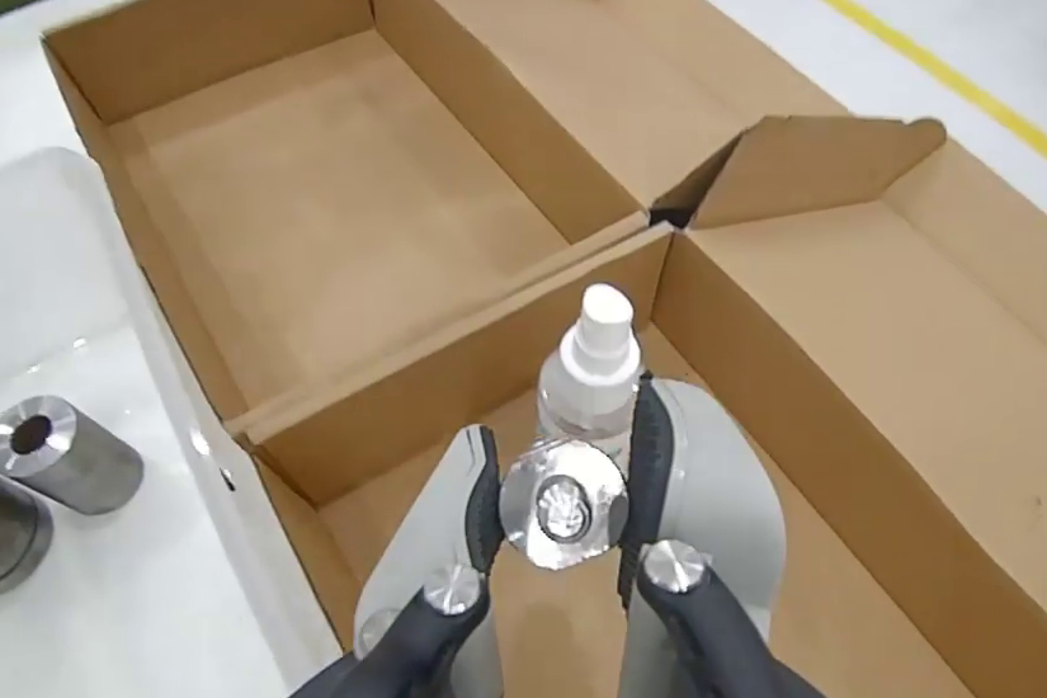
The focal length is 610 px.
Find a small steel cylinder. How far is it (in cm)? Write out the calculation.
Pixel: (45, 442)
Edge pixels: (44, 495), (87, 416)
Apparent span = √((87 − 44)² + (495 − 416)²) = 90 px
Actual span ≈ 4.0 cm
Distance = focal length × actual span ÷ apparent span = 610 × 4.0 ÷ 90 = 27.1 cm
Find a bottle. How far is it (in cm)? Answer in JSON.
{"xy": [592, 377], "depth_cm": 19.5}
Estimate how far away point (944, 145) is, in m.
0.399
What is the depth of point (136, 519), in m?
0.286
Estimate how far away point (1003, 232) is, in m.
0.379
